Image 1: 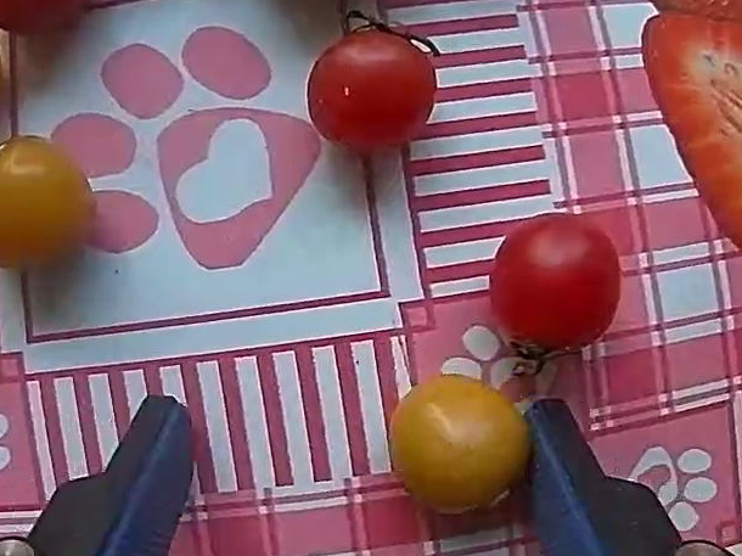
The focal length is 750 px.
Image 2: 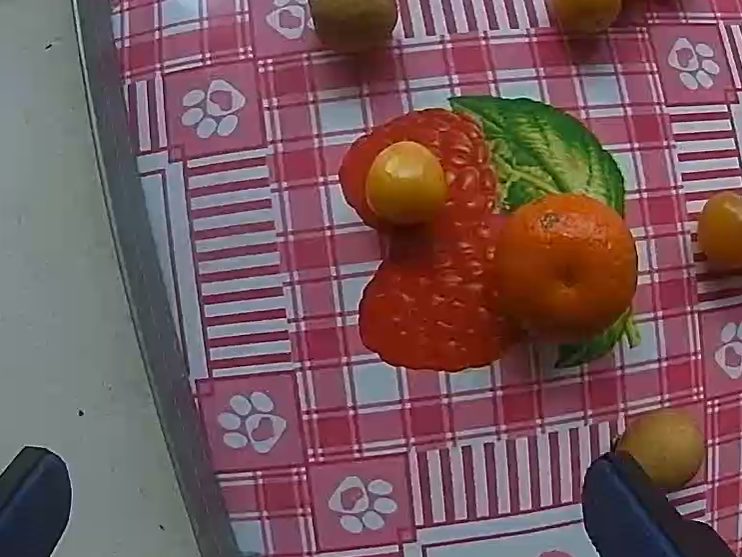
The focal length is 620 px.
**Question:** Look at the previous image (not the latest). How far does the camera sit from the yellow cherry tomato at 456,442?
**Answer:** Around 11.0 cm.

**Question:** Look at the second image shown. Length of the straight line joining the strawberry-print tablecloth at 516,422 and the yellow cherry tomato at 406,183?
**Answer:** Looks like 7.8 cm.

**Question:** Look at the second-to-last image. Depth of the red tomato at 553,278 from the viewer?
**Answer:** Roughly 11.4 cm.

